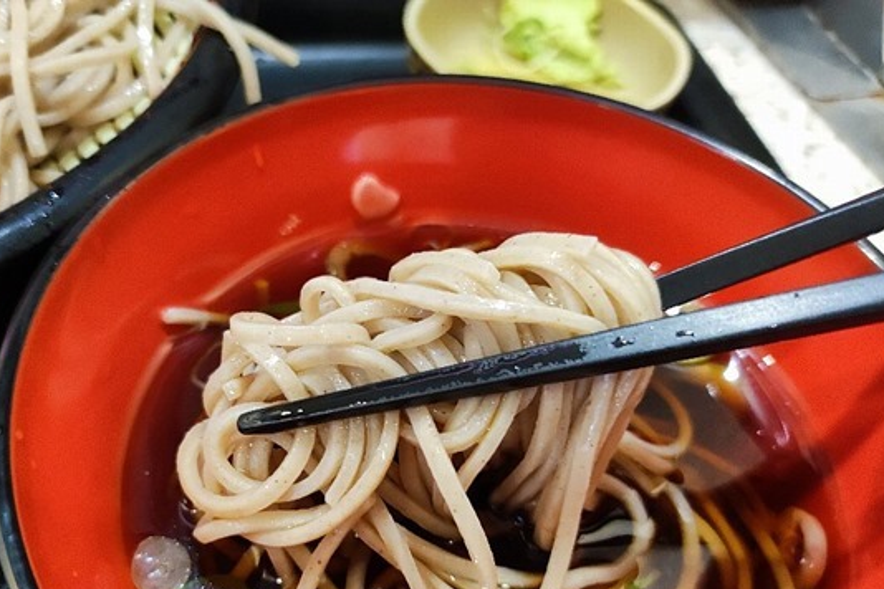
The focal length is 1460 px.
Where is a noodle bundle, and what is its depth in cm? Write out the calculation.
Position in the image: (427, 435)
Edge pixels: (196, 531), (659, 310)
Span in the image = √((659 - 196)² + (531 - 310)²) = 513 px
True span ≈ 6.5 cm
Depth = focal length × true span / span in the image = 1460 × 6.5 / 513 = 18.5 cm
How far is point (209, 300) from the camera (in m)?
0.219
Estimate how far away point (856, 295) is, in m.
0.160
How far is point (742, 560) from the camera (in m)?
0.203
